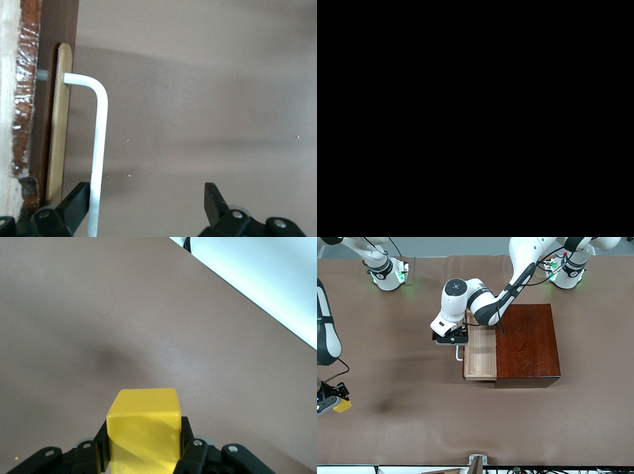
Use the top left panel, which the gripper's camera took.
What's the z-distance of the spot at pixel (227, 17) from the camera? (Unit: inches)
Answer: 12.7 inches
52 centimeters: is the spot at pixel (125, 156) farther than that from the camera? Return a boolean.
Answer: False
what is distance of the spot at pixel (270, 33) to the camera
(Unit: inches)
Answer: 13.4 inches
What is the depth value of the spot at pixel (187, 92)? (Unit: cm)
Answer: 31.3 centimeters
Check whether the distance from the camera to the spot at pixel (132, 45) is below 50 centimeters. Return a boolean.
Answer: True
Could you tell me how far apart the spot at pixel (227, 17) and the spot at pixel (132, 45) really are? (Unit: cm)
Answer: 17.1 centimeters
